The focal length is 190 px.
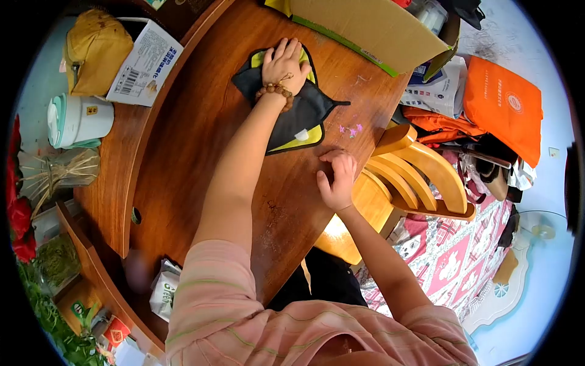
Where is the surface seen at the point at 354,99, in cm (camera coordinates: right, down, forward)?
(14.7, -21.4, 39.6)

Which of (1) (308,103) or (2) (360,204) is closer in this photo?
(1) (308,103)

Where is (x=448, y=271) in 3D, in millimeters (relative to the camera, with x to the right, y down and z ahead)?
(1046, 549, 846)

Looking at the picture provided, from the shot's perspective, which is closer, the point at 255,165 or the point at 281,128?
the point at 255,165

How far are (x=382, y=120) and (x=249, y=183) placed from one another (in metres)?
0.356

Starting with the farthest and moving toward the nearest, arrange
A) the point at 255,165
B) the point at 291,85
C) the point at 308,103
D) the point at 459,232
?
the point at 459,232 → the point at 308,103 → the point at 291,85 → the point at 255,165

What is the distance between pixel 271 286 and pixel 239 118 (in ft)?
1.557

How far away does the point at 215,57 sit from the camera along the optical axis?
35.9 cm

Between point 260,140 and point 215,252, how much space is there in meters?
0.198

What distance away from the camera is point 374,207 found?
2.664 feet

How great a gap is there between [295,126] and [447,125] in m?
0.630

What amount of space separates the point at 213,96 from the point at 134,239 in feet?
1.889

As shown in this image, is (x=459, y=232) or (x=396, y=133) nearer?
(x=396, y=133)

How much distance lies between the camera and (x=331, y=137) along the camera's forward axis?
1.364 ft

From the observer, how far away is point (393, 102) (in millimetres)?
397

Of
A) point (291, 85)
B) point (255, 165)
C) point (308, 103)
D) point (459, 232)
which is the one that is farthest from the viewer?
point (459, 232)

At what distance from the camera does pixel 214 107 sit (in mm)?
394

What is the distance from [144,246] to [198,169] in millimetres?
384

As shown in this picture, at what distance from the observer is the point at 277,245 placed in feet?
1.580

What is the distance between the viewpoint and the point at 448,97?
41.6cm

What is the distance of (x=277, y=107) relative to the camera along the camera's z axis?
337mm

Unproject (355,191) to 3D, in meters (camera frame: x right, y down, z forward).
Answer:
(0.269, 0.008, 0.777)

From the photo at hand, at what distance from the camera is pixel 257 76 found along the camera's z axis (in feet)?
1.193
